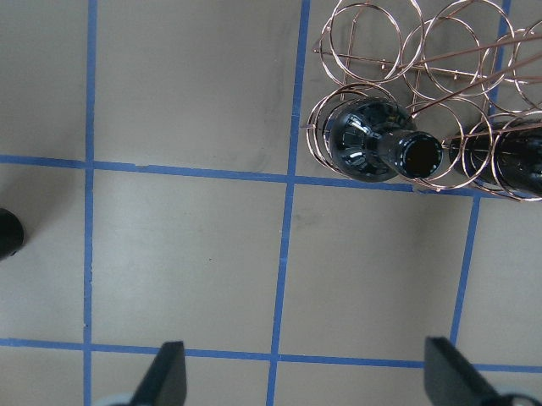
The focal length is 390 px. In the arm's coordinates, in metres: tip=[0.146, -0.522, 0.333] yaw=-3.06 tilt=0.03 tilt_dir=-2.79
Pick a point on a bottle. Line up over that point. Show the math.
Bottle: pixel (375, 143)
Going straight down, the gripper lands at: (274, 222)
Offset right in the picture ~ 0.070 m
Offset up in the picture ~ 0.087 m
Picture right, in the arm's axes = (cos(yaw), sin(yaw)) = (cos(-3.06), sin(-3.06)) = (-0.997, -0.082)
Picture up, in the arm's axes = (-sin(yaw), cos(yaw)) = (0.082, -0.997)
Move = offset right * picture right + offset up * picture up = 0.070 * (-0.997, -0.082) + 0.087 * (0.082, -0.997) = (-0.063, -0.092) m
New position = tip + move = (0.146, -0.522) + (-0.063, -0.092) = (0.083, -0.614) m
Length of the move = sqrt((-0.063)**2 + (-0.092)**2) = 0.112 m
Lined up before moving (within 0.02 m)? 0.112 >= 0.02, so no
